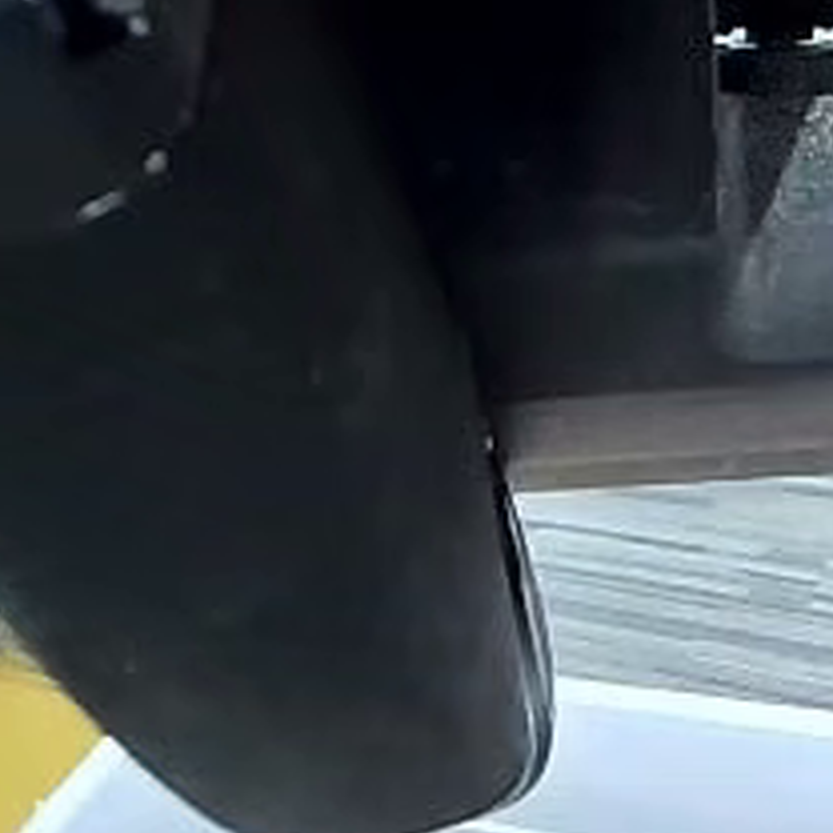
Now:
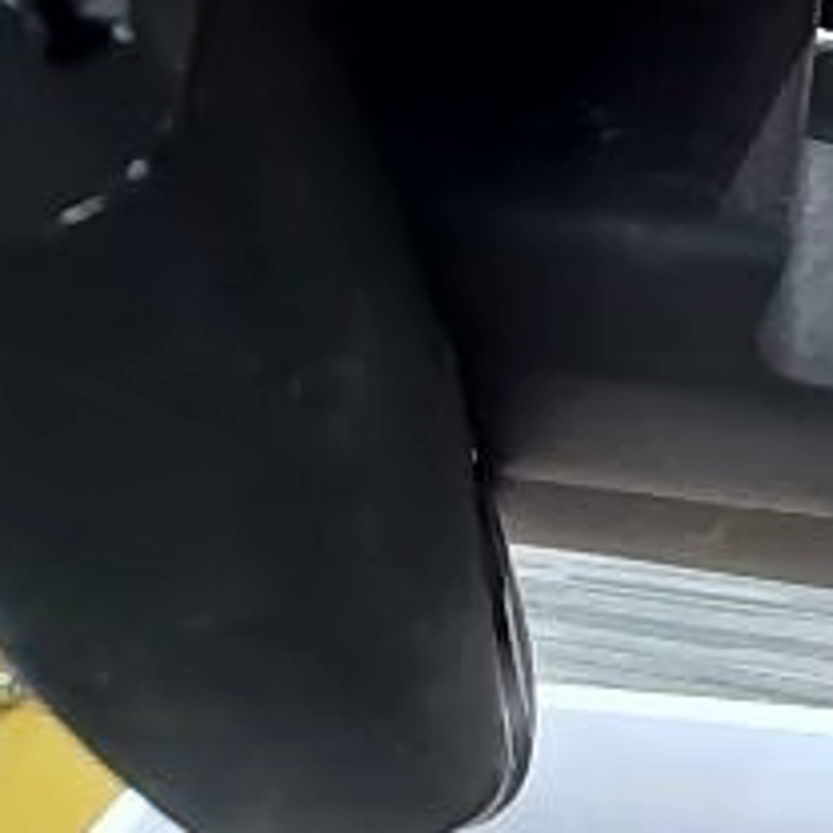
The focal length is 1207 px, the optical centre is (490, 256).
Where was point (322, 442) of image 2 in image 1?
on the gripper
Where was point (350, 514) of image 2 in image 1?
on the gripper
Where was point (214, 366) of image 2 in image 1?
on the gripper
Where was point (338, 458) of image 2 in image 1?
on the gripper
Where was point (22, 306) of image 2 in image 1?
on the gripper
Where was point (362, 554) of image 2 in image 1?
on the gripper
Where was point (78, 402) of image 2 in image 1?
on the gripper
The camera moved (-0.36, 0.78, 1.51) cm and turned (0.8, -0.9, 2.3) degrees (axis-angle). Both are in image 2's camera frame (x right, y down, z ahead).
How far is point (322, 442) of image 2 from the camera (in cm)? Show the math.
Match in image 1: it moves with the camera, so can't triangulate
Depth by eye ≈ 7.4 cm
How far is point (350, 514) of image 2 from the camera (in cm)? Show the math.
Match in image 1: it moves with the camera, so can't triangulate
Depth by eye ≈ 7.8 cm
